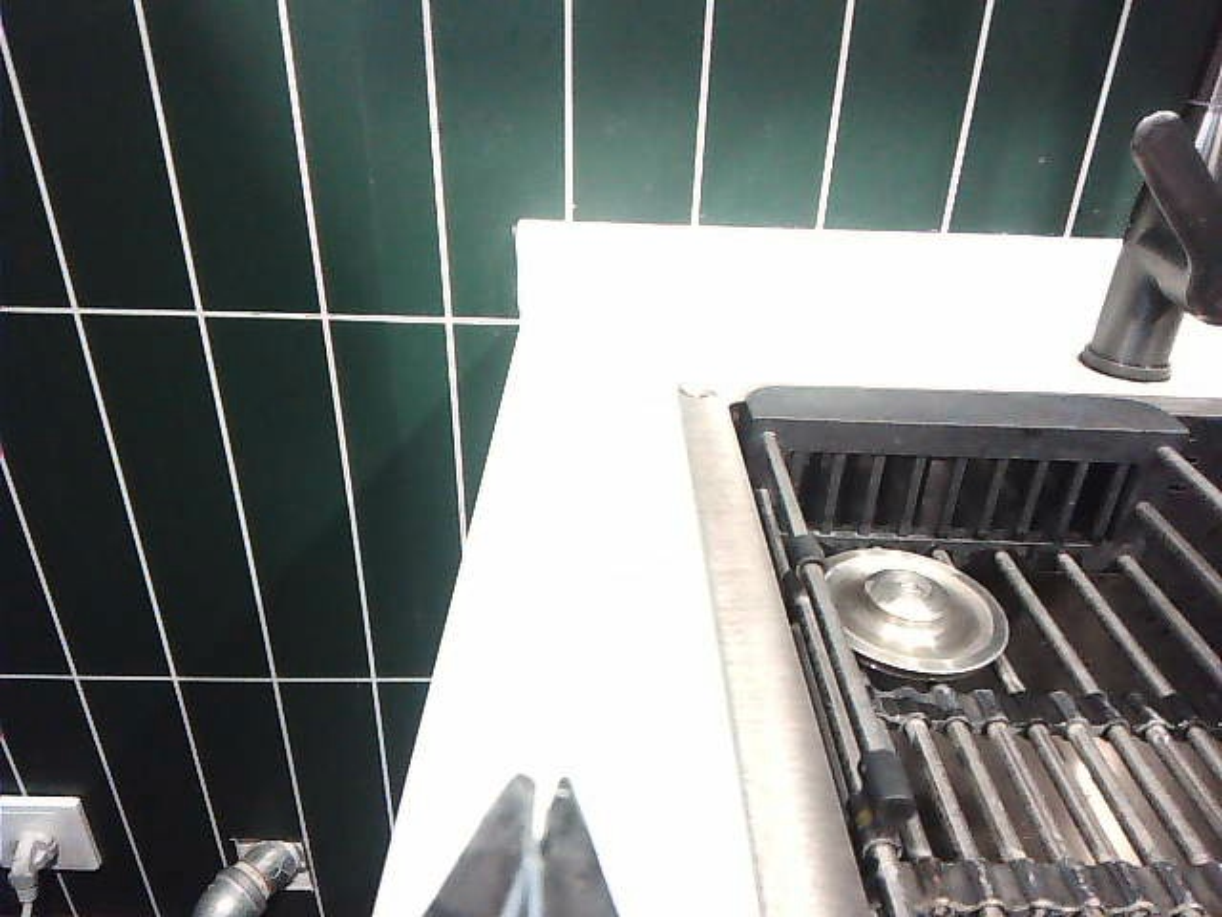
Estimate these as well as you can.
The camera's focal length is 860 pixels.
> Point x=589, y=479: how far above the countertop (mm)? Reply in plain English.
Relative to the countertop, the height of point x=589, y=479 is 0 millimeters.
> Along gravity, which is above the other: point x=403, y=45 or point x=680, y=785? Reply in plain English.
The one that's higher is point x=403, y=45.
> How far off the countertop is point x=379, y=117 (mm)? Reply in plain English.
Point x=379, y=117 is 107 millimeters above the countertop.
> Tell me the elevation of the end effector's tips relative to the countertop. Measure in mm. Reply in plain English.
To bring its tips level with the countertop, the hand must descend 95 millimeters.
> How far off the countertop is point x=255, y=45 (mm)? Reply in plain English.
Point x=255, y=45 is 140 millimeters above the countertop.
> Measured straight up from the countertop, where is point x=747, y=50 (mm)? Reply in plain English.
Point x=747, y=50 is 152 millimeters above the countertop.
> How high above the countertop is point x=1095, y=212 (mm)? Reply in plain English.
Relative to the countertop, the height of point x=1095, y=212 is 74 millimeters.
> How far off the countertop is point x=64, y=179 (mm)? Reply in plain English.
Relative to the countertop, the height of point x=64, y=179 is 63 millimeters.
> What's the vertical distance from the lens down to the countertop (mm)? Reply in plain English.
The lens's height over the countertop is 174 millimeters.
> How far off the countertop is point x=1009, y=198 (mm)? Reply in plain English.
Point x=1009, y=198 is 80 millimeters above the countertop.
